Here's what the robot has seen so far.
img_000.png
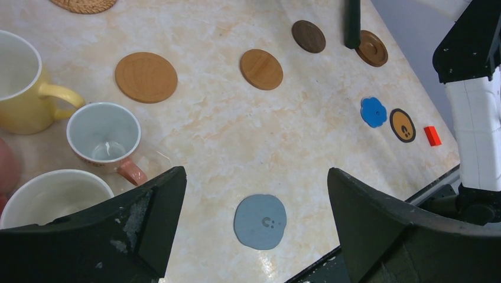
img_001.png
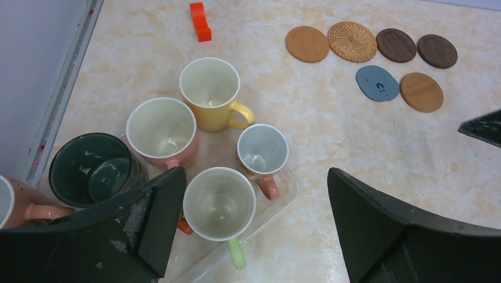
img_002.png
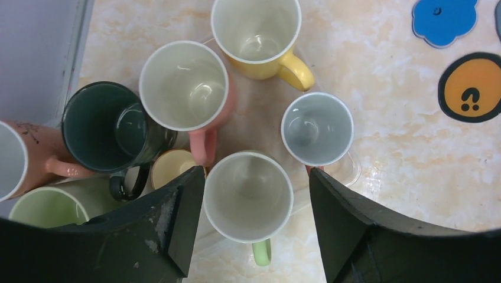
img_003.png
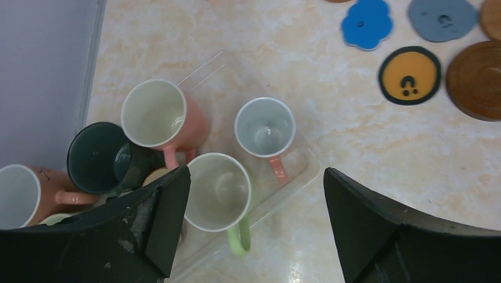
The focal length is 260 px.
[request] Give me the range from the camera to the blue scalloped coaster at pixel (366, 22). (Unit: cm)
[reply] 37.8 cm
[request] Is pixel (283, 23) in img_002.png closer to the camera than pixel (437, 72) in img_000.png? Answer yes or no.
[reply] yes
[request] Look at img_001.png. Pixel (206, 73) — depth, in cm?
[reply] 37.1 cm
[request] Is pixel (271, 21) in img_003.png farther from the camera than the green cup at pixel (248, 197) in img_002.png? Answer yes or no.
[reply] yes
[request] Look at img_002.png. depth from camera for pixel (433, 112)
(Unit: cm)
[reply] 31.5 cm
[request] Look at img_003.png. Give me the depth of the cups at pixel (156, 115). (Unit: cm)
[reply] 35.5 cm
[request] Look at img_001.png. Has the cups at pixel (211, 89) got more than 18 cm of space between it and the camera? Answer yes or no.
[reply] yes
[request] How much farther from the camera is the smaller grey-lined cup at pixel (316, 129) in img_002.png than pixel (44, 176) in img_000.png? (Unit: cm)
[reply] 10.4 cm
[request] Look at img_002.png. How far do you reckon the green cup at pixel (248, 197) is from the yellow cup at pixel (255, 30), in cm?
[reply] 21.3 cm
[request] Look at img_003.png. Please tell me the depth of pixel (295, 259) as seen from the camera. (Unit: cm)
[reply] 33.7 cm
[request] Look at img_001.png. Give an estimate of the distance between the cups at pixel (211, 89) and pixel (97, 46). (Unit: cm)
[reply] 24.0 cm
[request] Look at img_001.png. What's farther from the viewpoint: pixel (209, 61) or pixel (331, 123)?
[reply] pixel (331, 123)
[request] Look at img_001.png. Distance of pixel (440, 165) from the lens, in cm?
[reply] 45.3 cm
